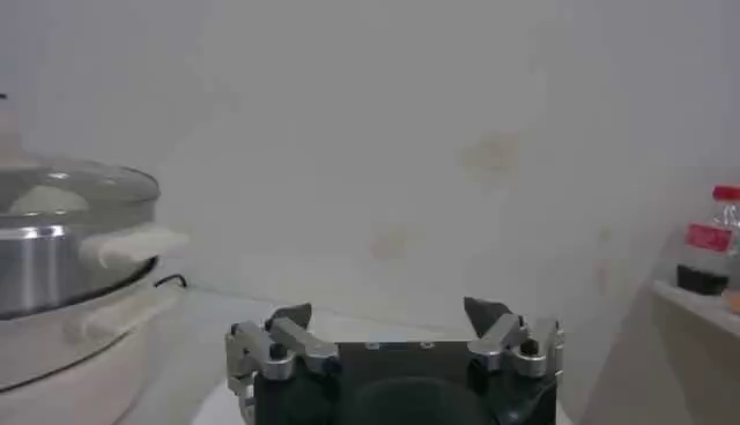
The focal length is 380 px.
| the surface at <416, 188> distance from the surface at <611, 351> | 18 inches |
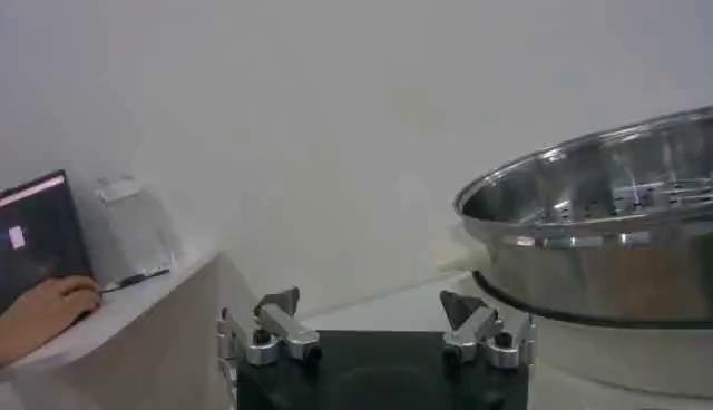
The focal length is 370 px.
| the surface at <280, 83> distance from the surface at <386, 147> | 9 inches |
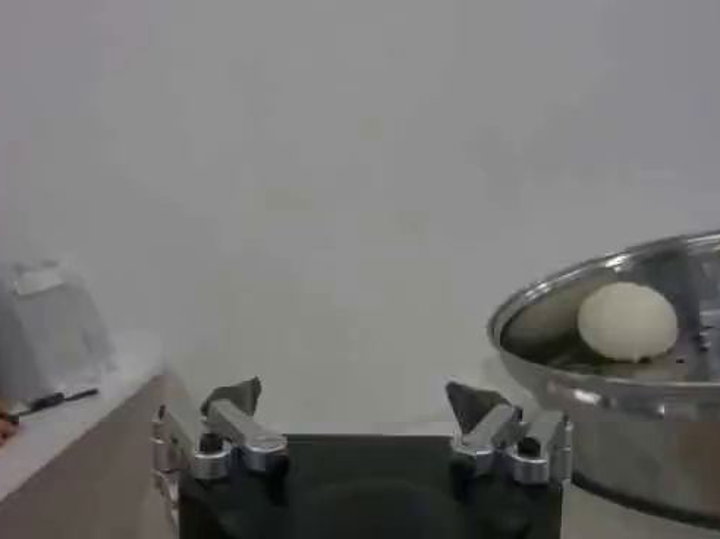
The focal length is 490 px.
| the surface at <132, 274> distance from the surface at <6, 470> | 13 inches |
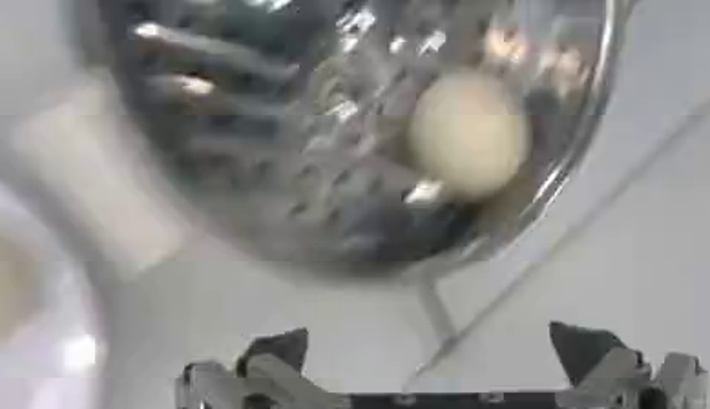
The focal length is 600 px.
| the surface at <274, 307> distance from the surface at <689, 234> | 16 inches |
